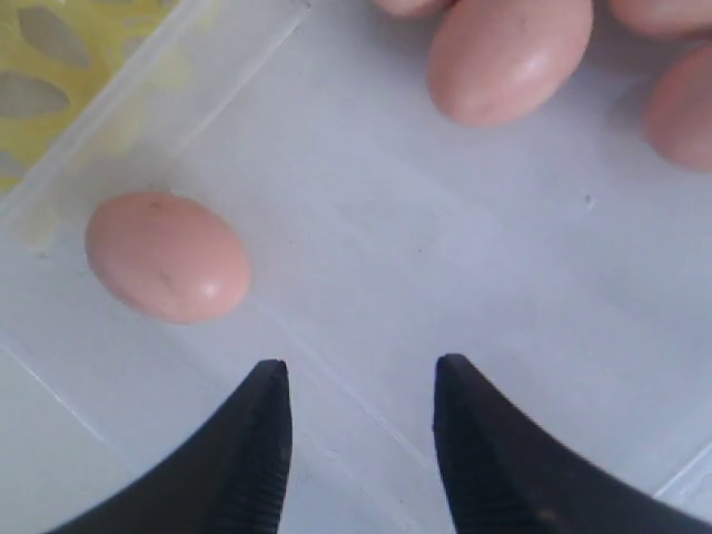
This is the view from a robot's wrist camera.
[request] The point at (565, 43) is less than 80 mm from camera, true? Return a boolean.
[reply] false
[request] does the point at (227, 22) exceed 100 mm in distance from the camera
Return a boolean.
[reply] true
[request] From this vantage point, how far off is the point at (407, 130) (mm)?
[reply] 211
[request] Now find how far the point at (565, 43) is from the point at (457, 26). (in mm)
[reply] 33
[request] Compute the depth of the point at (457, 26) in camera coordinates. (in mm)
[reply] 172
